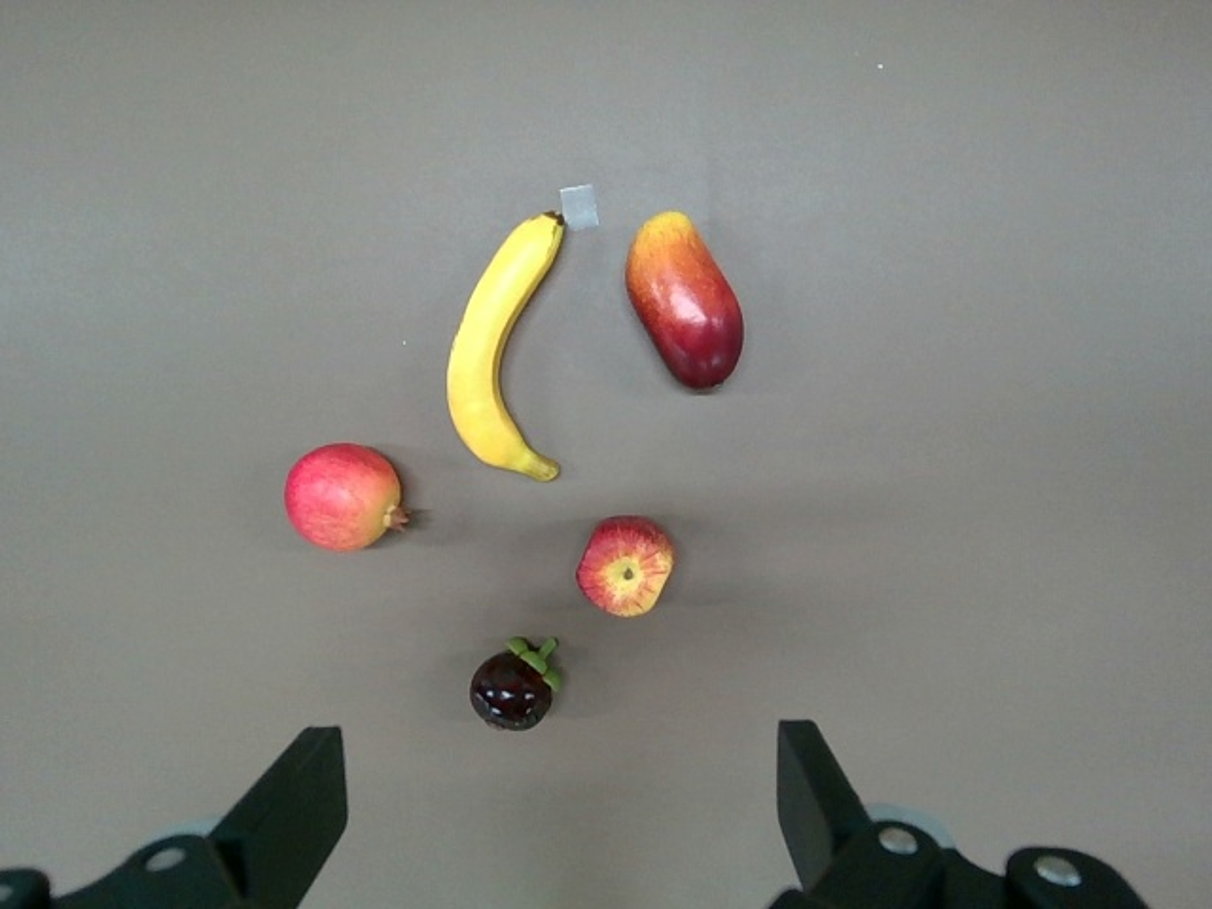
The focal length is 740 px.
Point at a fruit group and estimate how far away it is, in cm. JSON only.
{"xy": [678, 292], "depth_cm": 47.8}
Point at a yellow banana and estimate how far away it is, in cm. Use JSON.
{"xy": [519, 266], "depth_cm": 50.2}
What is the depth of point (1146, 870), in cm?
59.1
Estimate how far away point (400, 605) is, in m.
0.58
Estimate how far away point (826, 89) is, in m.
0.51
